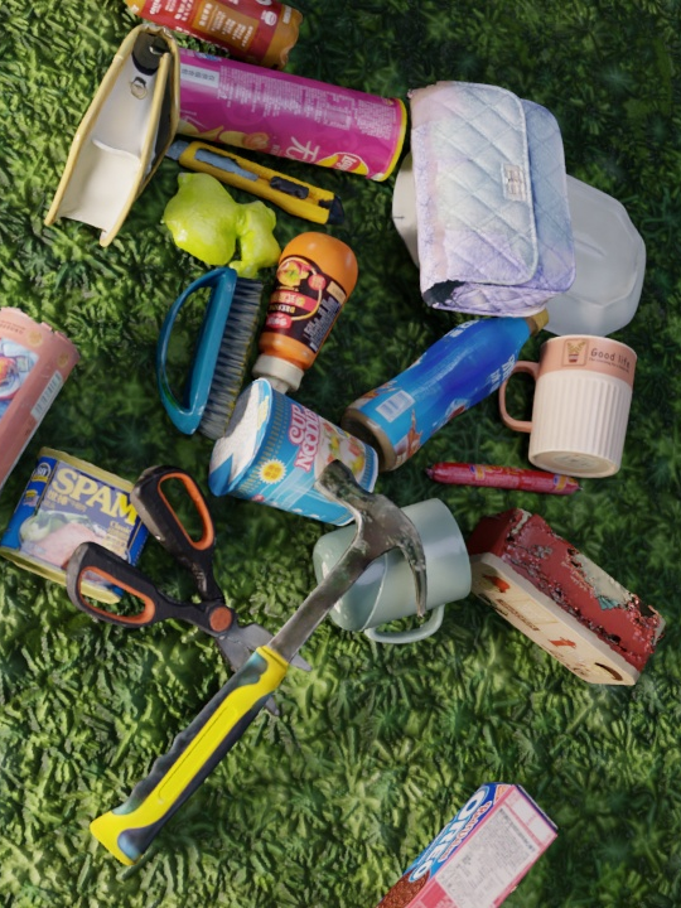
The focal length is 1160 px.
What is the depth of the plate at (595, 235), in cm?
106.7
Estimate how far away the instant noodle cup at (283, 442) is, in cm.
91.4
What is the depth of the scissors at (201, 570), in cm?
86.1
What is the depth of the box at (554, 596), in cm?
96.5
